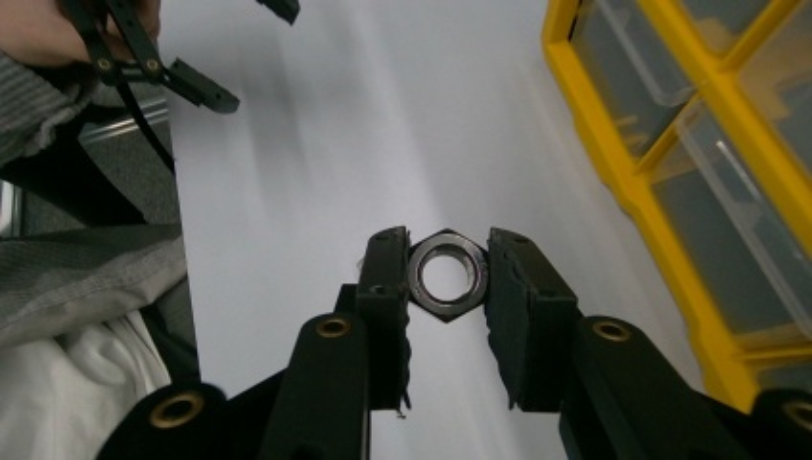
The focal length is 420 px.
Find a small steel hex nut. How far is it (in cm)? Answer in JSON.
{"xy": [449, 244], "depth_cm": 10.6}
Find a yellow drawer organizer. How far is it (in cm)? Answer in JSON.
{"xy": [684, 71], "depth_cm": 20.2}
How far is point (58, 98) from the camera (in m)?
0.300
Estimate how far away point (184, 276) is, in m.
0.393
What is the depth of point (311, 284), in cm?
29.8
